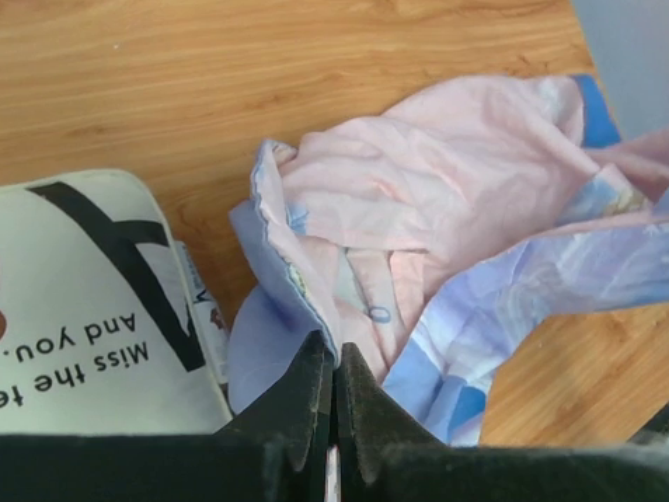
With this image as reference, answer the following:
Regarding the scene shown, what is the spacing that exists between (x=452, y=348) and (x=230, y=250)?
198 millimetres

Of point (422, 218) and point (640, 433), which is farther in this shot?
point (640, 433)

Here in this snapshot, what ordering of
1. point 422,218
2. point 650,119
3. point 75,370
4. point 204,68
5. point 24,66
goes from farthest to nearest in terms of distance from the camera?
point 650,119 > point 422,218 > point 204,68 > point 24,66 > point 75,370

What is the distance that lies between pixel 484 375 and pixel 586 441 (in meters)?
0.204

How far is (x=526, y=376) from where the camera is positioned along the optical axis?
532 mm

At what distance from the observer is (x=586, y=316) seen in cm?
59.9

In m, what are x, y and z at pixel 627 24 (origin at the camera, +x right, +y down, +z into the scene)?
(0.391, -0.302, 0.738)

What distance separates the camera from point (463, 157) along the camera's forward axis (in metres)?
0.515

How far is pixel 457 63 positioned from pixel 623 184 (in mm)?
207

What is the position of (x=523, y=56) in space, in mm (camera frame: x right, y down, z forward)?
(220, -225, 643)

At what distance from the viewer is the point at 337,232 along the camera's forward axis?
0.433m

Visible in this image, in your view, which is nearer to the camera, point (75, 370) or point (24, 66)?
point (75, 370)

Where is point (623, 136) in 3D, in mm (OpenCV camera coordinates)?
(411, -162, 781)

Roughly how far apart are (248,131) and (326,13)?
151mm

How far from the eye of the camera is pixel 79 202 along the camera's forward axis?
0.950 ft

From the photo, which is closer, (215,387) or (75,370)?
(75,370)

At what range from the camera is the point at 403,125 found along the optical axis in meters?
0.494

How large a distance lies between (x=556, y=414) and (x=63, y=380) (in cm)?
46.7

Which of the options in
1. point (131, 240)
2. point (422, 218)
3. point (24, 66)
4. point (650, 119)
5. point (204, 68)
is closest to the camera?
point (131, 240)

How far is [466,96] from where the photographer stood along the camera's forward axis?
0.548m

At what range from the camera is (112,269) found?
281 millimetres

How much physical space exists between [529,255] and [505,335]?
0.070m

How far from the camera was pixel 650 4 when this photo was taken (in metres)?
0.712
